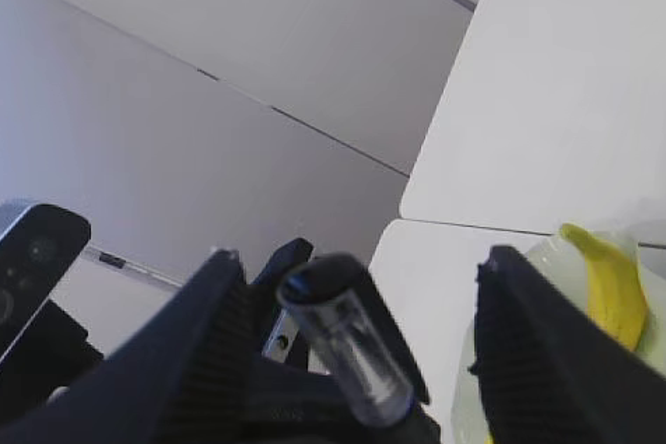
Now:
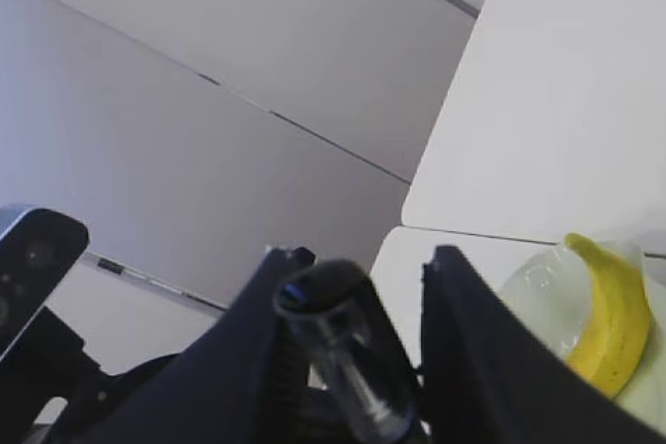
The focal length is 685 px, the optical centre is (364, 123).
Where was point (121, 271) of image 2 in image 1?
[122, 265]
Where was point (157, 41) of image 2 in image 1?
[156, 37]
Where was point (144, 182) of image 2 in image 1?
[144, 178]
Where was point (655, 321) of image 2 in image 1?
[650, 310]
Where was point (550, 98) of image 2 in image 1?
[547, 92]
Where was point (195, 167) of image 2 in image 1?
[194, 162]
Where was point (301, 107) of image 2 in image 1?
[300, 101]
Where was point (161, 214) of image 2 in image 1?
[161, 209]
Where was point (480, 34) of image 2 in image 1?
[477, 29]
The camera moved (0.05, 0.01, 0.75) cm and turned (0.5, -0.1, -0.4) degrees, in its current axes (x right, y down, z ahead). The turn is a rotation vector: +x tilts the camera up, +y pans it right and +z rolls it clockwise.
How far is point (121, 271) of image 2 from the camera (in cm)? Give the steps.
Match in image 1: (122, 265)
Lens distortion: small
Without the rotation = (122, 265) rotated by (-0.5, 0.1, 0.4) degrees = (122, 269)
Parallax in y = 269 - 271 = -2 px, too small to triangulate
Estimated depth ≈ 132.6 cm
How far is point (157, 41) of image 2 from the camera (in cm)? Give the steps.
Match in image 1: (156, 37)
Lens distortion: small
Without the rotation = (156, 37) rotated by (-0.5, 0.1, 0.4) degrees = (158, 42)
Parallax in x = 158 - 157 = 1 px, too small to triangulate
Estimated depth ≈ 139.6 cm
